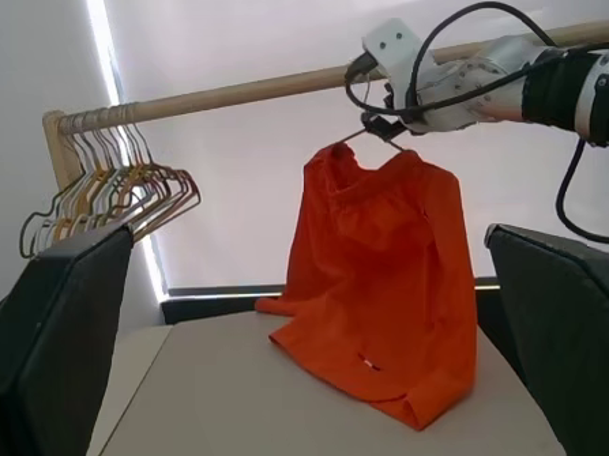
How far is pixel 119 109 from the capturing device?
0.779 m

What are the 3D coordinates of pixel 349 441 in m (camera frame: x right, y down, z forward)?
(0.038, 0.188, 0.479)

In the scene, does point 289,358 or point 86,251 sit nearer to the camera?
point 86,251

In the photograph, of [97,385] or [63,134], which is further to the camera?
[63,134]

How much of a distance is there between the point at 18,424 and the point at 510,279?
8.5cm

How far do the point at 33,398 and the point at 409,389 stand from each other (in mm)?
506

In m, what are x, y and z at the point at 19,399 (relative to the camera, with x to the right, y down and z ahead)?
(-0.034, 0.020, 0.061)

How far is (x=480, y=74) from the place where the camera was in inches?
17.71

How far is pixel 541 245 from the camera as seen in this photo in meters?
0.094

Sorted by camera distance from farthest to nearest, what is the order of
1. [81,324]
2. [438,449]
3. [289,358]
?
[289,358] → [438,449] → [81,324]

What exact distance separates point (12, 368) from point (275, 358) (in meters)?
0.601

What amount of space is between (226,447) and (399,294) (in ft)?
0.903

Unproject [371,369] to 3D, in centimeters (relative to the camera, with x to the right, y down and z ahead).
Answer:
(6.9, 15.0, 58.0)

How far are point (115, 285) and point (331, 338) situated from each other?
0.566 m

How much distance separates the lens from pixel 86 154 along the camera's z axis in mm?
803

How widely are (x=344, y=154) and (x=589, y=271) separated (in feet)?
2.160

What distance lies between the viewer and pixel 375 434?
48.2 centimetres

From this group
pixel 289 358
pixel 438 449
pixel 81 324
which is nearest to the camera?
pixel 81 324

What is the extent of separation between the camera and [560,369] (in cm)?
8.5

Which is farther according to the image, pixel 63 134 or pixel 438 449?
pixel 63 134

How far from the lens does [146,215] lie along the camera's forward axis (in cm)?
81.5

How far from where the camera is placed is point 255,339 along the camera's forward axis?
0.701 m

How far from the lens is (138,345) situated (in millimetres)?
750
